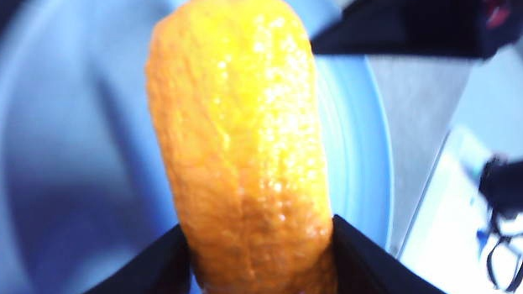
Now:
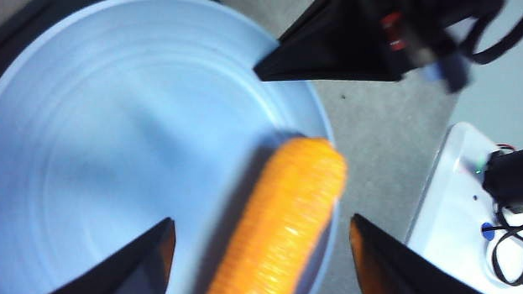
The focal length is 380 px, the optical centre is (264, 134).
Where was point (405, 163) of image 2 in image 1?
[409, 158]
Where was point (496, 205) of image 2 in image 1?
[490, 211]
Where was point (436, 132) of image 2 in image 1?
[438, 131]
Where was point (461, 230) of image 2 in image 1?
[458, 233]
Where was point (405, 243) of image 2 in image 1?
[405, 240]
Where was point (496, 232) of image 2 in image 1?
[489, 239]
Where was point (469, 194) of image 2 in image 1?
[466, 197]
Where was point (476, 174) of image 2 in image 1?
[473, 178]
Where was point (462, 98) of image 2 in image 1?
[463, 101]
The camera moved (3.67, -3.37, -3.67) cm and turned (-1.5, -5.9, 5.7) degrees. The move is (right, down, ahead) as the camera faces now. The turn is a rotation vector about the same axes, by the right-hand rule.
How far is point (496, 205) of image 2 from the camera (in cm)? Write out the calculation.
Match in image 1: (490, 211)
Lens distortion: small
Without the rotation = (490, 211) rotated by (1.5, 5.9, -5.7) degrees = (552, 180)
Shift in x = 552 - 496 = 56 px
Pixels from centre = 552 - 264 = 288 px
Depth = (focal length × move right - pixels from centre × move ahead) / shift = (380 × 3.67 - 288 × (-3.67)) / 56 = (1394.6 - (-1056.96)) / 56 = 2451.56 / 56 = 43.8 cm
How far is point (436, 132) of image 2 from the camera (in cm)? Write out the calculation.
Match in image 1: (438, 131)
Lens distortion: small
Without the rotation = (438, 131) rotated by (1.5, 5.9, -5.7) degrees = (486, 100)
Shift in x = 486 - 436 = 50 px
Pixels from centre = 486 - 264 = 222 px
Depth = (focal length × move right - pixels from centre × move ahead) / shift = (380 × 3.67 - 222 × (-3.67)) / 50 = (1394.6 - (-814.74)) / 50 = 2209.34 / 50 = 44.2 cm
